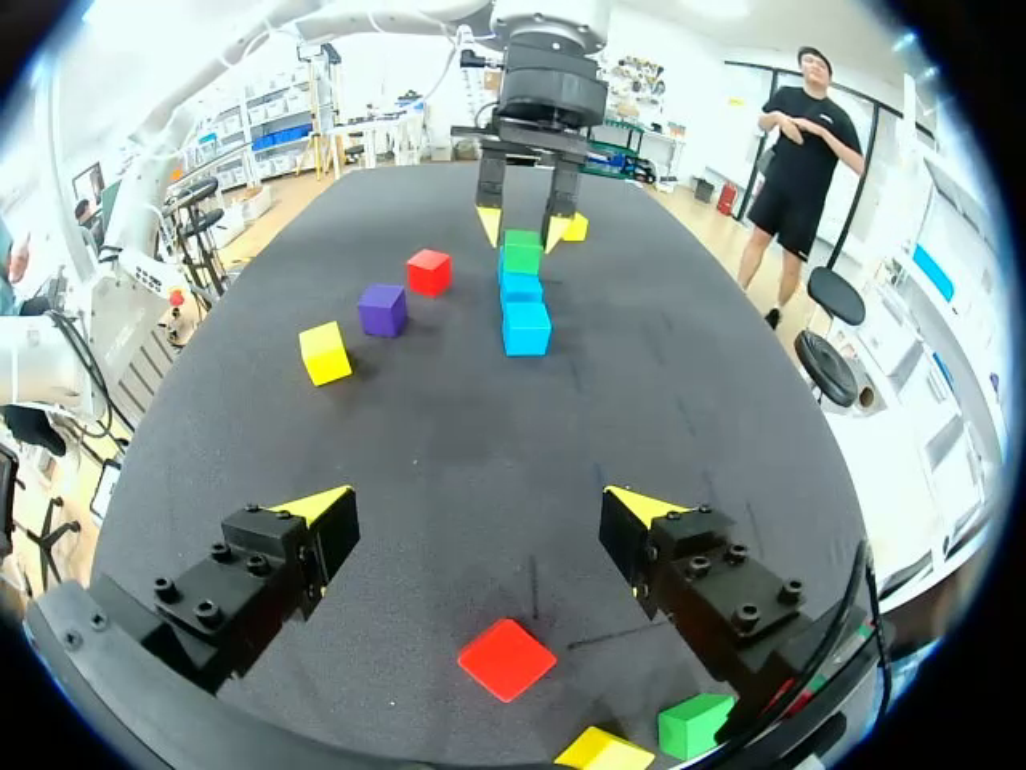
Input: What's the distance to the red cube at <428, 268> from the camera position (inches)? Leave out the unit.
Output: 11.1
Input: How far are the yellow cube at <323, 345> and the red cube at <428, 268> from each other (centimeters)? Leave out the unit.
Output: 11.8
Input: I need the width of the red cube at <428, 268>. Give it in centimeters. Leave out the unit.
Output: 4.0
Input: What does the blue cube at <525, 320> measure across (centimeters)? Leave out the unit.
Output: 3.3
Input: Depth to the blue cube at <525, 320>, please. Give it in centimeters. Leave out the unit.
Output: 24.2
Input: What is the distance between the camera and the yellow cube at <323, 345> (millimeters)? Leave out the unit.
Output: 212
